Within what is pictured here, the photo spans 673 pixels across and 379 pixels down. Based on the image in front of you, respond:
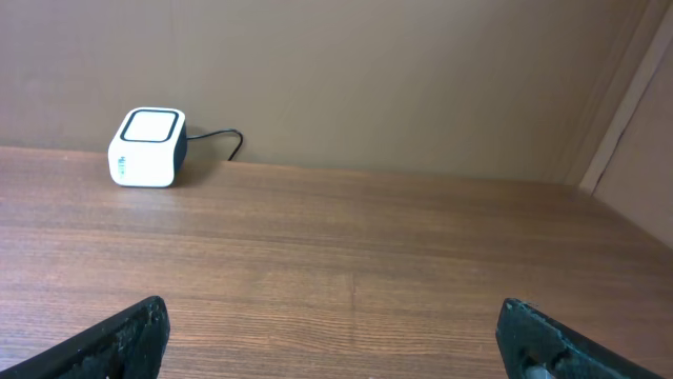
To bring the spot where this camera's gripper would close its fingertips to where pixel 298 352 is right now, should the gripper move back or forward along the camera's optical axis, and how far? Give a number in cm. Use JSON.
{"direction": "forward", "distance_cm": 19.1}

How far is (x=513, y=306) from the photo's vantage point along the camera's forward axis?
0.087 metres

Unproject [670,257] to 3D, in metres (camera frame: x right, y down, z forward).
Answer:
(0.485, 0.099, 0.487)

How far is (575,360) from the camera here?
6.5 centimetres

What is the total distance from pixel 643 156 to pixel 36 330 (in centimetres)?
83.5

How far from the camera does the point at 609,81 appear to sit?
0.597 metres

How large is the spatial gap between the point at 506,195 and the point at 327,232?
1.182ft

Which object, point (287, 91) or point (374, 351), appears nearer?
point (374, 351)

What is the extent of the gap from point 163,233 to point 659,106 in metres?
0.768

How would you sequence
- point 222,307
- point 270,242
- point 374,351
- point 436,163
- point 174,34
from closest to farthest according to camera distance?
point 374,351
point 222,307
point 270,242
point 174,34
point 436,163

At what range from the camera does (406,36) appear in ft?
1.825

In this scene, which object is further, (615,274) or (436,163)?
(436,163)

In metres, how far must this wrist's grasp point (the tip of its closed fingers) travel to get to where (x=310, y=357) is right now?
0.217

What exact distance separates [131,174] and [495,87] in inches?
23.96

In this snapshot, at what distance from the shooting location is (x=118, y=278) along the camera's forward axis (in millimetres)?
339

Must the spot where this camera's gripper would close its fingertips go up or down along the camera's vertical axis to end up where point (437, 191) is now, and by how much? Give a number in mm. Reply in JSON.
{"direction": "up", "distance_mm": 30}

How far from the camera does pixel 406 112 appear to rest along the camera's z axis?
0.611m

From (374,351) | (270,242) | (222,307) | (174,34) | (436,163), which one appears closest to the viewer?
(374,351)

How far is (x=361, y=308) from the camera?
0.336 metres

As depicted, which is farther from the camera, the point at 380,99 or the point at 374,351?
the point at 380,99

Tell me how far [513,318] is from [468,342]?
262 mm

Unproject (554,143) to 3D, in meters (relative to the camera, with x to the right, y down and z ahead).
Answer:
(0.422, -0.085, 0.645)

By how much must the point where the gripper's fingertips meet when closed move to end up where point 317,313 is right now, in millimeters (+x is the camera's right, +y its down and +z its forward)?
(-15, 84, 231)

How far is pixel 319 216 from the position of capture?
1.589 ft

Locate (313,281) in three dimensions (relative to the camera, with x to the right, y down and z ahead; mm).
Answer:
(-21, 99, 364)

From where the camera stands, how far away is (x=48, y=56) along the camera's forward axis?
0.550m

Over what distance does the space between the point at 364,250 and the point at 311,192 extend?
158 mm
